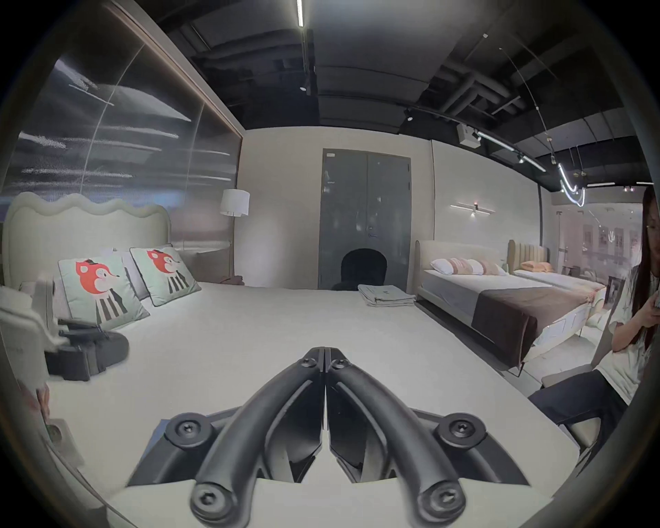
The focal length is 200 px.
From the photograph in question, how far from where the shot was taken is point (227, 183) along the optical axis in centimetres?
250.5

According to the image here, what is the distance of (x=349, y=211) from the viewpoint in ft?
9.451

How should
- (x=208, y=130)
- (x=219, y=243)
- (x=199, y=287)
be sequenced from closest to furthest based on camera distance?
(x=199, y=287)
(x=208, y=130)
(x=219, y=243)

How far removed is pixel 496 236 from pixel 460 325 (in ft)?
8.006

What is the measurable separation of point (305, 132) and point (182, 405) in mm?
3452

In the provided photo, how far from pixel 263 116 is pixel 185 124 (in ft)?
5.829

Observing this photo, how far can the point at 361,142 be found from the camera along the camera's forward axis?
2735 mm

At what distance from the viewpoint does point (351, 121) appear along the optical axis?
8.371 feet

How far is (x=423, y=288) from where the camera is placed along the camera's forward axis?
8.858 feet

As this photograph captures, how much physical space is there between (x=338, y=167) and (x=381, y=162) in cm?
70.4

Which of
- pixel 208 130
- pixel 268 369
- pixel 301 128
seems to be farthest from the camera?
pixel 301 128

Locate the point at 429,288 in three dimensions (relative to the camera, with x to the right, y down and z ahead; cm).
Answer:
(139.8, 32.4, 250.2)

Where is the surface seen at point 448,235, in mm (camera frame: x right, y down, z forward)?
(2012, -502, 2924)

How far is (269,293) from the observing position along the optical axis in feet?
4.122

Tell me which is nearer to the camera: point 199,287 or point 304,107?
point 199,287

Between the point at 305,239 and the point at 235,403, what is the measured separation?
267.1 centimetres

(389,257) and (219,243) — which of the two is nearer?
(219,243)

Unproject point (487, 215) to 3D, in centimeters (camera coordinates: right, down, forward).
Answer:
(302.2, -94.5, 286.9)

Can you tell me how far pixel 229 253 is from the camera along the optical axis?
2719 mm

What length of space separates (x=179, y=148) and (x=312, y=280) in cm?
250.5

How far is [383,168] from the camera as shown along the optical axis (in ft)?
9.181

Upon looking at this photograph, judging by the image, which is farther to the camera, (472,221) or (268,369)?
(472,221)

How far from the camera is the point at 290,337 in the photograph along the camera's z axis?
2.249 feet
